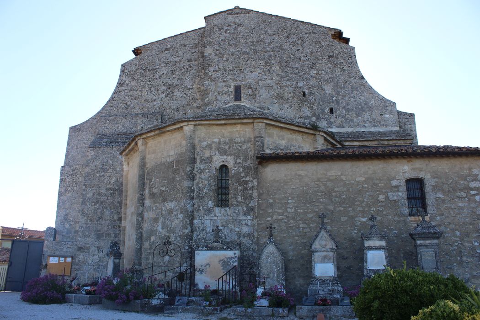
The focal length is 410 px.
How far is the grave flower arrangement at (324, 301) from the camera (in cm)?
965.6
